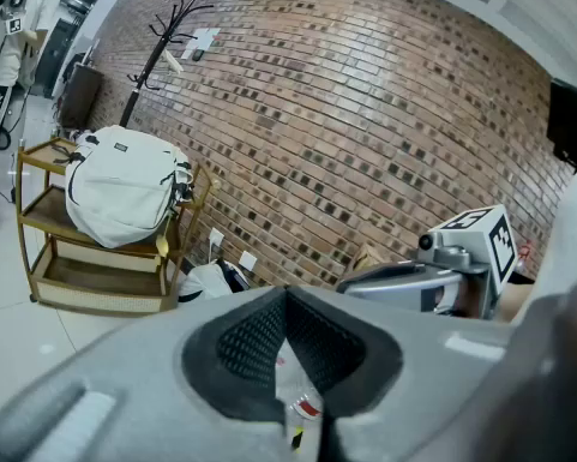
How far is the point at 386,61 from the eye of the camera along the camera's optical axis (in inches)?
23.81

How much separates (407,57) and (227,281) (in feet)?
4.666

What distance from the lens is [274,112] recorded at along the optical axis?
0.825m

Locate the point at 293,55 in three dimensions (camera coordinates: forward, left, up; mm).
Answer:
(723, -31, 959)

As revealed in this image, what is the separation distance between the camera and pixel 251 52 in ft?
2.556

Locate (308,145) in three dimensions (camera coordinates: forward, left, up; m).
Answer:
(0.814, -0.101, 0.412)

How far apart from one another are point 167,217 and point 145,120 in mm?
1318

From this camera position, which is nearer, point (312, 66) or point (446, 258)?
point (446, 258)

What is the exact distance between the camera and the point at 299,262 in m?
0.940

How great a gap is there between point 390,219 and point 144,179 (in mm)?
966

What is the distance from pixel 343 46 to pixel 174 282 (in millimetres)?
1480

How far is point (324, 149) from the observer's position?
2.616 ft

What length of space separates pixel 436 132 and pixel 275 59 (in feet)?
3.111

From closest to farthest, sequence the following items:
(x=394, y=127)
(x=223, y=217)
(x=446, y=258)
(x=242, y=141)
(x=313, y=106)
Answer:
(x=446, y=258) < (x=394, y=127) < (x=313, y=106) < (x=242, y=141) < (x=223, y=217)

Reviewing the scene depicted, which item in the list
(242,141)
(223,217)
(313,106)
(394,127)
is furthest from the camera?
(223,217)

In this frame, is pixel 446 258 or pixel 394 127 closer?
pixel 446 258

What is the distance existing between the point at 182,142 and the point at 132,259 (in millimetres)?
809

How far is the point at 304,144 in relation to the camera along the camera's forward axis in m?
0.819

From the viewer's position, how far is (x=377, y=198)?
77.6 centimetres

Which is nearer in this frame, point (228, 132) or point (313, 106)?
point (313, 106)

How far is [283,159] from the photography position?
862mm

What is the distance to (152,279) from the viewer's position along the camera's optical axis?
91.3 centimetres

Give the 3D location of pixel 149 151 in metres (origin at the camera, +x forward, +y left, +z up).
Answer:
(0.504, 0.494, 0.263)
